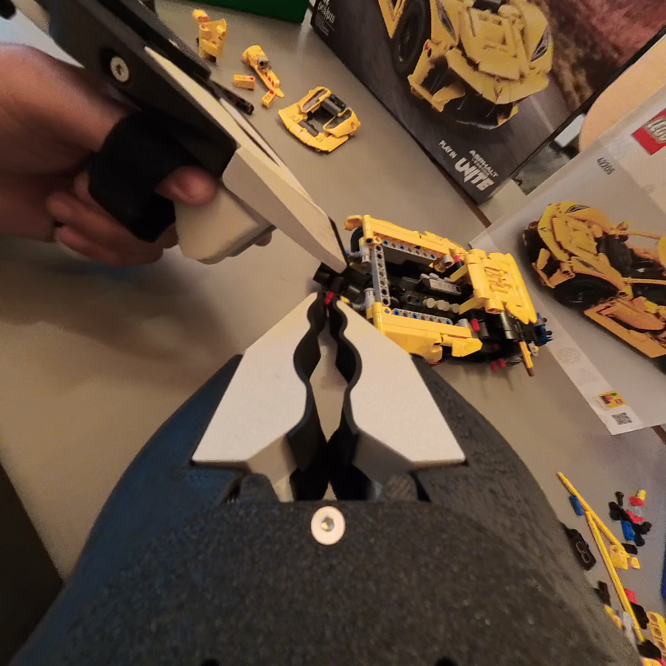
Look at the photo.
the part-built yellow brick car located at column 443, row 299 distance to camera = 23.9cm
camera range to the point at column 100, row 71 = 8.6cm
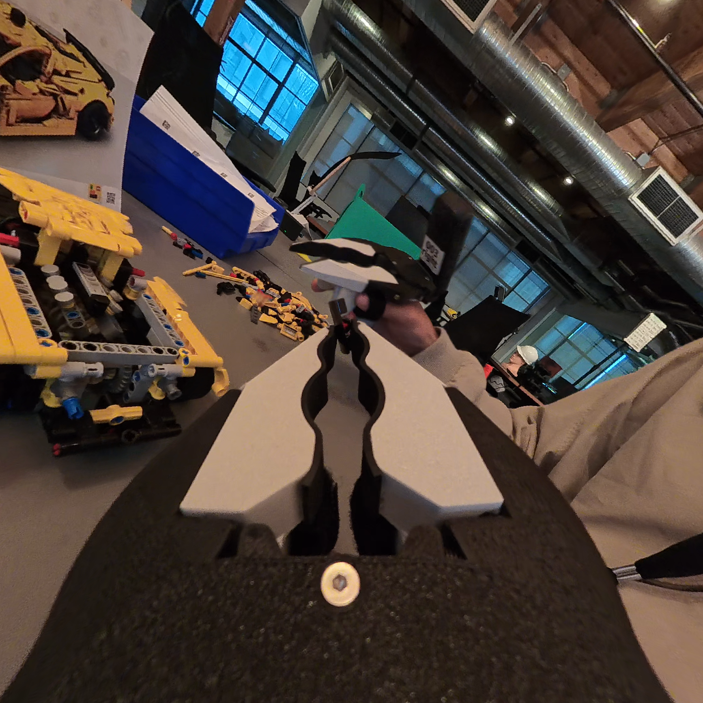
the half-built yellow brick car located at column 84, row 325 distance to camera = 17.5cm
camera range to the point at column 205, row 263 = 45.0cm
